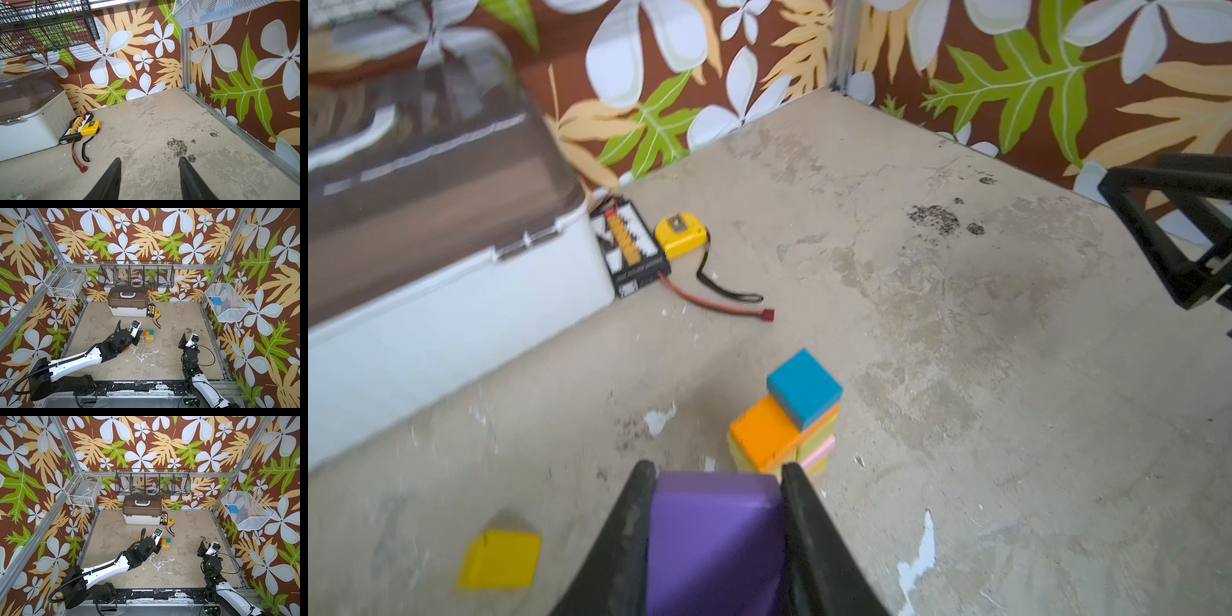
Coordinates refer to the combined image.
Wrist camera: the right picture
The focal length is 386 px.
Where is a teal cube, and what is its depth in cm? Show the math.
Location: (806, 388)
Edges: (782, 407), (825, 370)
Size in pixels = √((825 − 782)² + (407 − 370)²) = 57 px
Real size ≈ 3.1 cm
Depth = focal length × real size / size in pixels = 386 × 3.1 / 57 = 21.0 cm
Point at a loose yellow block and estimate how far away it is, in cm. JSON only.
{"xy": [499, 556], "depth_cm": 27.1}
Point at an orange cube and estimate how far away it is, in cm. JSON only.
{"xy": [763, 431], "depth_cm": 20.8}
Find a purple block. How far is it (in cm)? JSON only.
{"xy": [714, 543], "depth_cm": 8.3}
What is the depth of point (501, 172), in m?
0.288
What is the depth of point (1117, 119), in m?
0.464
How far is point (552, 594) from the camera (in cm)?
27.1
